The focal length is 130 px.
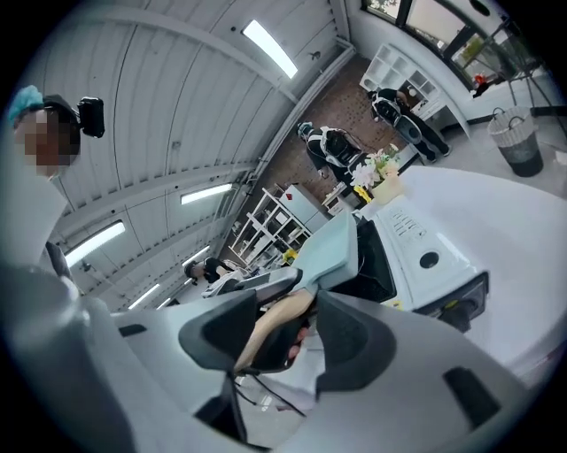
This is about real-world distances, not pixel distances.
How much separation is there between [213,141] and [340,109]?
2.724 m

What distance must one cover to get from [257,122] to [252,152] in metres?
0.888

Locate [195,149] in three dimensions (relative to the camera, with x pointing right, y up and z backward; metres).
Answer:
(-1.571, 1.335, -1.863)

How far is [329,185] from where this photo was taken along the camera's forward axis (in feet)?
10.371

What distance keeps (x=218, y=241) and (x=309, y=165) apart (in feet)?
14.419

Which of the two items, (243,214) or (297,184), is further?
(243,214)

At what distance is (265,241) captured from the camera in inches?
157.01

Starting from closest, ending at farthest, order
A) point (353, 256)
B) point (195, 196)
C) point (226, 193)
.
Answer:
point (353, 256)
point (195, 196)
point (226, 193)

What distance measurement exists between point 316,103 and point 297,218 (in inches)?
110.58

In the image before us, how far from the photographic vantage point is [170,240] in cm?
297.1

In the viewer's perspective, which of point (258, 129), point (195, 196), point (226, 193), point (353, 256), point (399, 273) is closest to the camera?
point (399, 273)

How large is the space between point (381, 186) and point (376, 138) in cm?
297.0

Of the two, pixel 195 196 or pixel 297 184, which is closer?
pixel 195 196

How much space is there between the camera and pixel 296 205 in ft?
10.258

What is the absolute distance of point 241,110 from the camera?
188.7 cm

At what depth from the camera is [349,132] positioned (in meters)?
2.418

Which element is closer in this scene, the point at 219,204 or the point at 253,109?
the point at 253,109

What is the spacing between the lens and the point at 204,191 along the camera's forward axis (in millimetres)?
2338

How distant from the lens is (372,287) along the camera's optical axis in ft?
0.500

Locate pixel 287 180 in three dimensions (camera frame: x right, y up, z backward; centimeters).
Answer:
(3.0, 130.1, -357.3)

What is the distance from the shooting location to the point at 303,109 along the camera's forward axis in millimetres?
2468

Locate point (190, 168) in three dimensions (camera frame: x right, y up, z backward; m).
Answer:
(-1.801, 1.108, -2.098)

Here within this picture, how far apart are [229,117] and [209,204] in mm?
2504
